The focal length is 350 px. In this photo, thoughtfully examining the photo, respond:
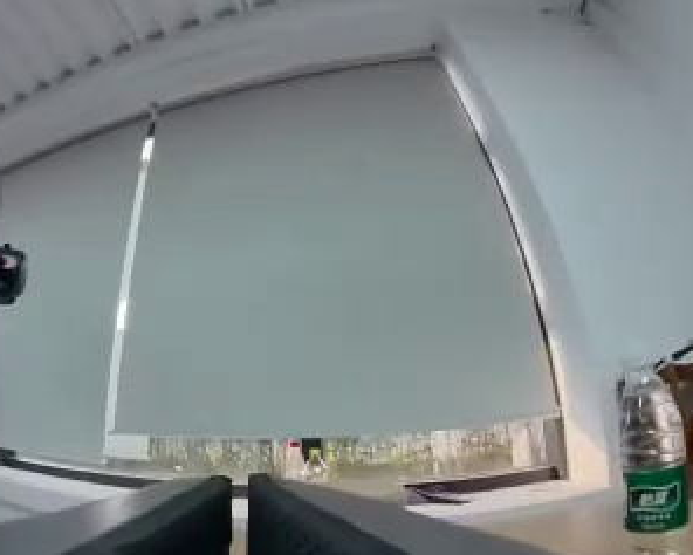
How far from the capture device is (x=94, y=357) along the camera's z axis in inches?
54.72

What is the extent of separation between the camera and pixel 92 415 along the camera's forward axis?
1.272 meters

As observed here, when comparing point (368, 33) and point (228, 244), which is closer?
point (228, 244)

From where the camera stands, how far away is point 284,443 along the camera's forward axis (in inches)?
50.15

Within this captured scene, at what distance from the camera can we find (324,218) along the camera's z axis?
1.670 meters

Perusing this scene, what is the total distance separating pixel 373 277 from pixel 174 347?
3.031ft

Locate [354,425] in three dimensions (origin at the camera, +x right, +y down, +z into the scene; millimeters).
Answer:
(49, 548, 1296)

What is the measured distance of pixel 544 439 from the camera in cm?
137.0

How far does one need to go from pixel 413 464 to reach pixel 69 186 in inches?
101.89

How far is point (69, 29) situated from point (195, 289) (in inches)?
82.84

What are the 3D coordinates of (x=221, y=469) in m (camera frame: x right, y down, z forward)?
(-0.490, 0.825, 1.318)

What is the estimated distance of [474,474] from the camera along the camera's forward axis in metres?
1.338

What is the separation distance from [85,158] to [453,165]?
235.2 centimetres

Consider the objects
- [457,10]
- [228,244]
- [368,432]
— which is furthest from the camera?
[457,10]

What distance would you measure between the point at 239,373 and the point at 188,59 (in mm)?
1987

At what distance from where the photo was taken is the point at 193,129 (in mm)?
1982

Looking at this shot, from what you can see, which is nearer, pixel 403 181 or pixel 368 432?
pixel 368 432

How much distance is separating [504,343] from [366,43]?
1896 mm

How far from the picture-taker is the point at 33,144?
6.546ft

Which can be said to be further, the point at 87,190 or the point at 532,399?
the point at 87,190

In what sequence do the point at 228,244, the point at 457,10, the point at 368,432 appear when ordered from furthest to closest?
the point at 457,10
the point at 228,244
the point at 368,432

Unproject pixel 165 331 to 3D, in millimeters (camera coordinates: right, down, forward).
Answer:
(-806, 246, 1438)

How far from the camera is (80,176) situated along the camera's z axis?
190.0 cm
